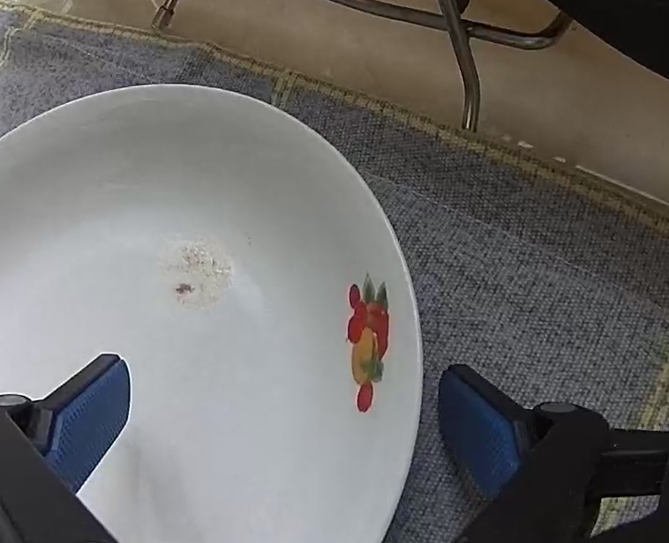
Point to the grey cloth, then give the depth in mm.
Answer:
[573,268], 173 mm

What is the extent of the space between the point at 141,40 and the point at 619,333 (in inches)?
8.29

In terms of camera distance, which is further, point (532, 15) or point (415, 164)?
point (415, 164)

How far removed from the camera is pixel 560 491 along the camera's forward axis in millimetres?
75

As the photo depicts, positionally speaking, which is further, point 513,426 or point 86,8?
point 86,8

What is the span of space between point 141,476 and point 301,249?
7.7 cm

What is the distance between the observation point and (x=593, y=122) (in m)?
0.19

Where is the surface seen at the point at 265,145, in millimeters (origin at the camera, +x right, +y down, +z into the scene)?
(-19, -34, 177)

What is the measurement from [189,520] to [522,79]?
16.8 cm

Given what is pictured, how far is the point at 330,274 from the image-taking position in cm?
16.8

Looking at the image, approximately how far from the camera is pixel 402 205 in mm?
192

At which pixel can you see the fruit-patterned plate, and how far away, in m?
[149,303], 0.189 m

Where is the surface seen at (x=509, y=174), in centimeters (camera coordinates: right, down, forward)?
(5.2, -2.8, 18.8)

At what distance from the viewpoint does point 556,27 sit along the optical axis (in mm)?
155

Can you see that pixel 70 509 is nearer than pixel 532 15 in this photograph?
Yes

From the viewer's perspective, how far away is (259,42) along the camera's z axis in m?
0.23

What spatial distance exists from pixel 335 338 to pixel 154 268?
0.210 feet

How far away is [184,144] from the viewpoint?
18.9 cm

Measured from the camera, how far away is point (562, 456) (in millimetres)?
85
